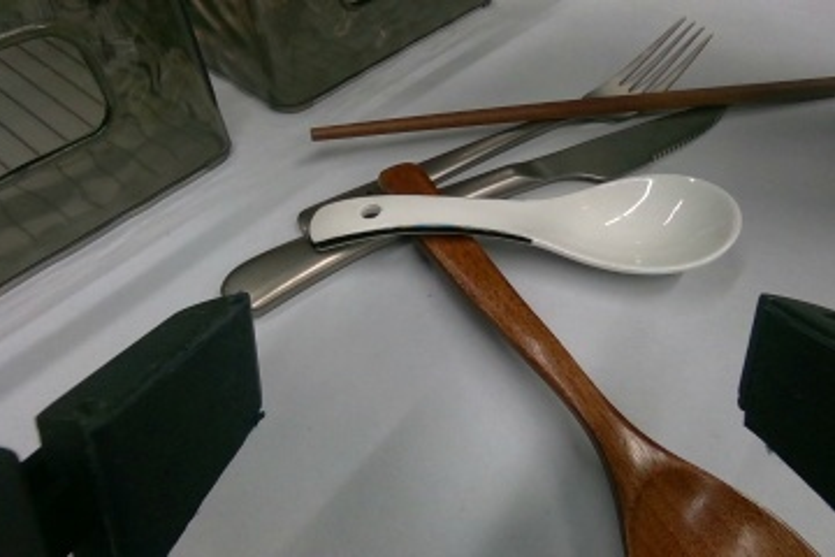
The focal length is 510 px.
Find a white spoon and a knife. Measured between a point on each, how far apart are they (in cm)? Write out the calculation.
White spoon: pixel (648, 226), depth ≈ 16.5 cm
Knife: pixel (288, 268), depth ≈ 15.4 cm
Gap in the image plane ≈ 11.5 cm
Depth gap = 16.5 - 15.4 = 1.1 cm
Straight-line distance = √(gap in the image plane² + depth gap²) = √(11.5² + 1.1²) = 11.6 cm
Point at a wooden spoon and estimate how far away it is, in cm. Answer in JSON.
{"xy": [687, 516], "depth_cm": 10.8}
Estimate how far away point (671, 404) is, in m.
0.140
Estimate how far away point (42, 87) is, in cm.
20.4
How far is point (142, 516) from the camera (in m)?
0.061
